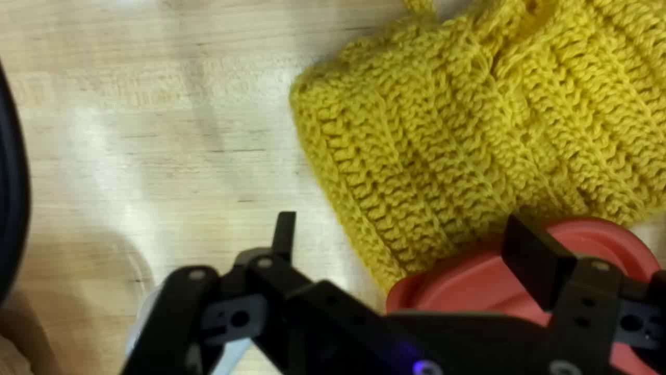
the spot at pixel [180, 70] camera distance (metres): 0.21
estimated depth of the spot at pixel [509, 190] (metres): 0.18
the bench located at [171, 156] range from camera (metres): 0.22
